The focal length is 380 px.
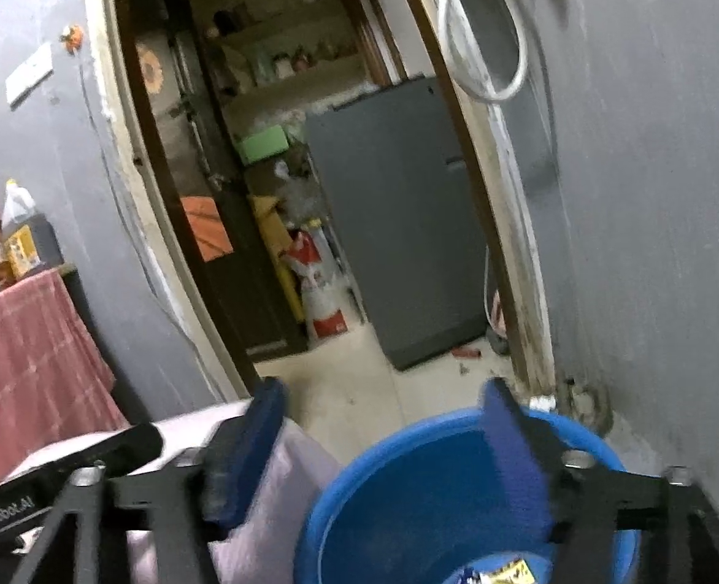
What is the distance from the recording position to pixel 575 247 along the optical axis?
2.343 feet

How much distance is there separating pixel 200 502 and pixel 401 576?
396 mm

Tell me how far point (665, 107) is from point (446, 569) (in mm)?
673

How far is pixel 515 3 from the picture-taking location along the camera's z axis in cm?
47.3

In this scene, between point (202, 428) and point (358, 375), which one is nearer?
point (202, 428)

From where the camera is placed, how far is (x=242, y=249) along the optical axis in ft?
4.99

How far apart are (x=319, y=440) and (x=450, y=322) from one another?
55.6 cm

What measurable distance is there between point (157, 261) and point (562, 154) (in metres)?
0.85

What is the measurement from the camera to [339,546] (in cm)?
28.6

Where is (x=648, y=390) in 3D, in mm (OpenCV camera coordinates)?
(560, 197, 559)

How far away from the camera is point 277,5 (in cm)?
159.3

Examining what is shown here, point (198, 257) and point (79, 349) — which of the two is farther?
point (198, 257)

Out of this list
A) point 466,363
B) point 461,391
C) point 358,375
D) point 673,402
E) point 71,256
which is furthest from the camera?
point 358,375

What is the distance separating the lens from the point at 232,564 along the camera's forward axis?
0.18 metres

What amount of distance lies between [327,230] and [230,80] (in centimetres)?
99.0

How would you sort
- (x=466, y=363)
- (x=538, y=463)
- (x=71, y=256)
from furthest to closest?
(x=466, y=363), (x=71, y=256), (x=538, y=463)

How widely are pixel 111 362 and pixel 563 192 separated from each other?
3.558 feet

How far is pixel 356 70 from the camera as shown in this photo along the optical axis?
1.74 m

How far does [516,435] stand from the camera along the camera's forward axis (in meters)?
0.09

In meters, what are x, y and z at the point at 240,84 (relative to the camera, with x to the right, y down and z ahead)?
(-0.645, -1.089, 1.714)

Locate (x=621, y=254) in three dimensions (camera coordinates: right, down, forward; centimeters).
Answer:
(46.7, -6.5, 55.4)

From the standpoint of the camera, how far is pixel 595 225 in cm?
60.7

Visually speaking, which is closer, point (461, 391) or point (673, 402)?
point (673, 402)
